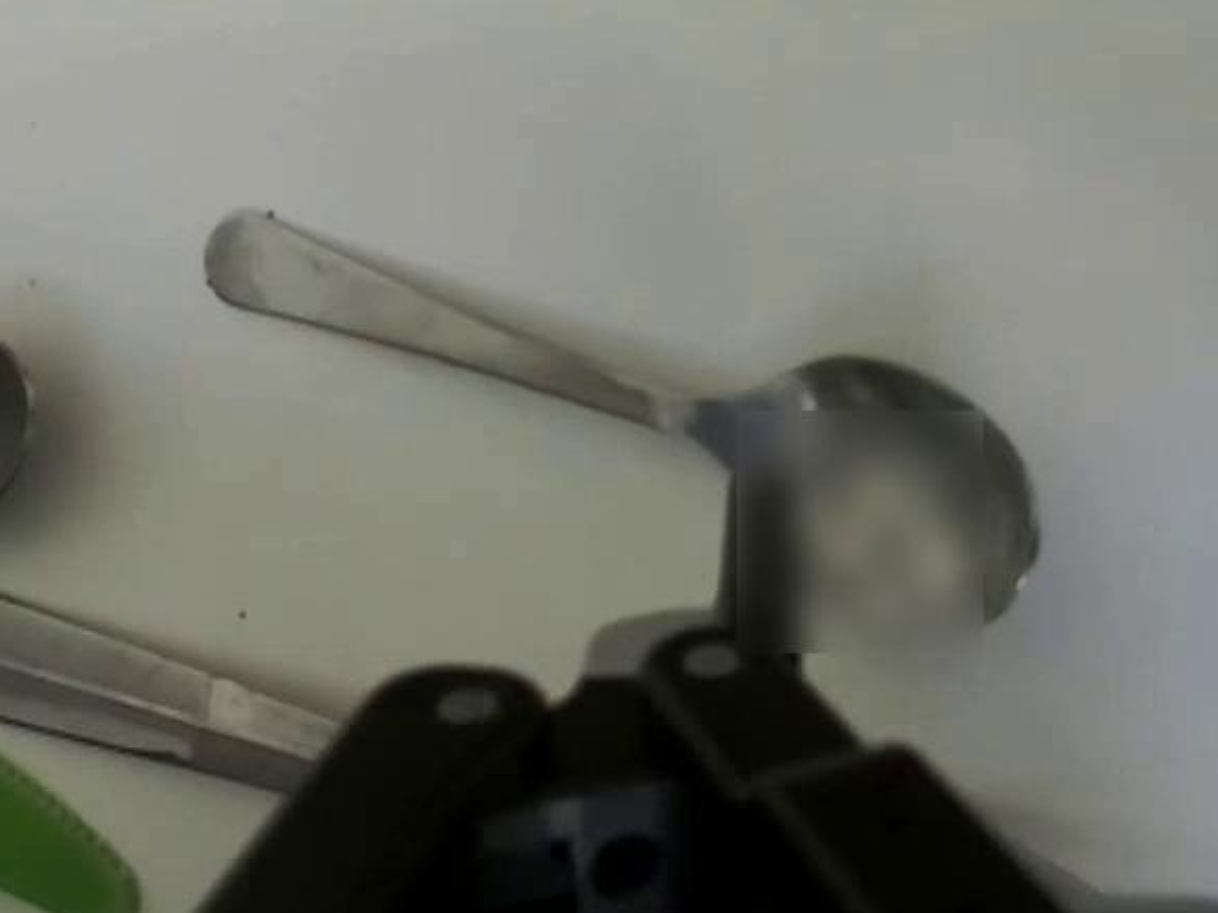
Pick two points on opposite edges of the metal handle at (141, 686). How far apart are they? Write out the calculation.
True size ≈ 1.6 cm
Opposite edges: (123, 753), (151, 650)
Size in pixels = sqrt((151 - 123)^2 + (753 - 650)^2) = 107 px
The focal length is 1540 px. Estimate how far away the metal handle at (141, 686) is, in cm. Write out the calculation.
Distance = focal length * true size / size in pixels = 1540 * 1.6 / 107 = 23.0 cm
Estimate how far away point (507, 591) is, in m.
0.209
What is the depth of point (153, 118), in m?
0.233
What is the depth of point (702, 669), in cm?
12.1
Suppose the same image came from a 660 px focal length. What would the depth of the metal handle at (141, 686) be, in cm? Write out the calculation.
Distance = focal length * true size / size in pixels = 660 * 1.6 / 107 = 9.9 cm
